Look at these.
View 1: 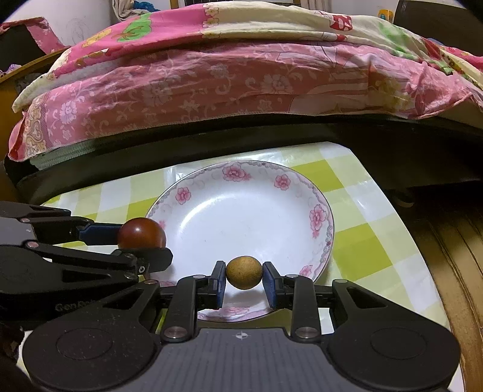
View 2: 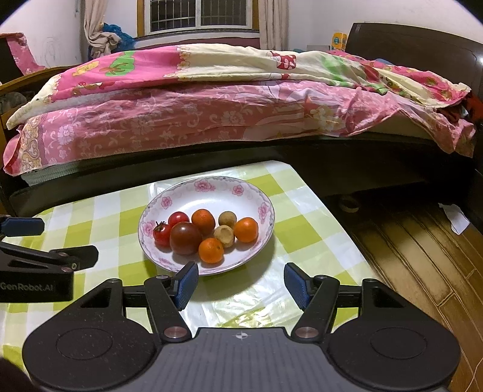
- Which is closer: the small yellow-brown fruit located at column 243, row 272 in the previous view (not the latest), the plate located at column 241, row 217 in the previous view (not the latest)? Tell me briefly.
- The small yellow-brown fruit is nearer the lens.
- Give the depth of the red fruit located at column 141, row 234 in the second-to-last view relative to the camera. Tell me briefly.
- About 6.3 in from the camera.
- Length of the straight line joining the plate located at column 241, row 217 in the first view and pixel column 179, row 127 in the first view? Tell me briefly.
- roughly 6.4 in
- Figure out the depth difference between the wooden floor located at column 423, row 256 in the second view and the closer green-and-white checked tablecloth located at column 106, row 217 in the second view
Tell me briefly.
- Around 10.0 in, I think.
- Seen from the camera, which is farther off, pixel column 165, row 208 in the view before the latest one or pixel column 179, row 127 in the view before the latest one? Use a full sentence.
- Pixel column 179, row 127 in the view before the latest one is more distant.
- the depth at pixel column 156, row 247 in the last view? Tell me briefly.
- Somewhere near 10.6 in.
